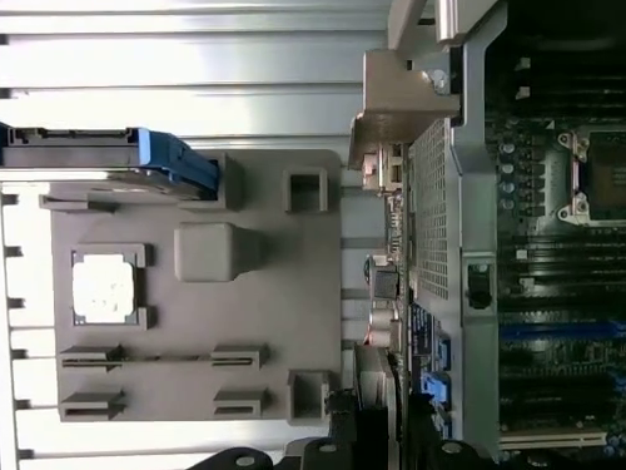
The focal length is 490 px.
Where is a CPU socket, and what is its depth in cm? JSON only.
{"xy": [625, 166], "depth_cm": 36.7}
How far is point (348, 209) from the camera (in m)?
0.383
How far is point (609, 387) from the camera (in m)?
0.377
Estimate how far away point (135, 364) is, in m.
0.354
